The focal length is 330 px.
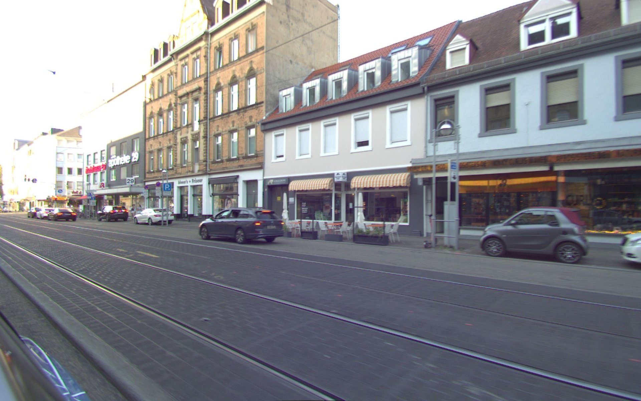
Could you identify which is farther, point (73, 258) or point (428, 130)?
point (428, 130)

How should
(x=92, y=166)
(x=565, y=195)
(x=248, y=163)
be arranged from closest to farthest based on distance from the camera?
(x=565, y=195), (x=248, y=163), (x=92, y=166)

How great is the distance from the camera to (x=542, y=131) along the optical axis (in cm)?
1319

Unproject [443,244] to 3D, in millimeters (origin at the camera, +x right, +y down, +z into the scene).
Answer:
(5179, 1763, 13455)

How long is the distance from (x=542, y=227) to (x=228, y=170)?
2253cm

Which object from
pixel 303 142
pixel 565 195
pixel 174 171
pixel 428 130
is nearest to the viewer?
pixel 565 195

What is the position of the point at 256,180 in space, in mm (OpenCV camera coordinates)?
(-4511, -1357, 25270)

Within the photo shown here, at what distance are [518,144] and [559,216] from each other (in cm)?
519

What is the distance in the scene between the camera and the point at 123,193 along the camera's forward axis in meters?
38.3

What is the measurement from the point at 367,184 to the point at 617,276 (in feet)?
37.5

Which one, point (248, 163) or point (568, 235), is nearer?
point (568, 235)

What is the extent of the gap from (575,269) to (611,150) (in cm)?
460

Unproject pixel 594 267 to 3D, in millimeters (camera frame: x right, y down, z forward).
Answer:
(7270, 1723, 8684)

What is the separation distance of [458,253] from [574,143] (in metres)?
6.38

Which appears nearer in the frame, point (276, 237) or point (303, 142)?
point (276, 237)

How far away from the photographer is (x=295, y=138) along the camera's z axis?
2239 cm

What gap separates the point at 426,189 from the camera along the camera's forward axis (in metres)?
16.2

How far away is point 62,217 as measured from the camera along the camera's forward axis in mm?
34436

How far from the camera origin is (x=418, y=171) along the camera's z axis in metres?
14.7

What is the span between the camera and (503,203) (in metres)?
16.4

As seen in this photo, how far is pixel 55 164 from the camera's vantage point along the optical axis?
7361cm

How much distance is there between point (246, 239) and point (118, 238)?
6.83 m

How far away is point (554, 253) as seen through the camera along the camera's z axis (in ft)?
30.7
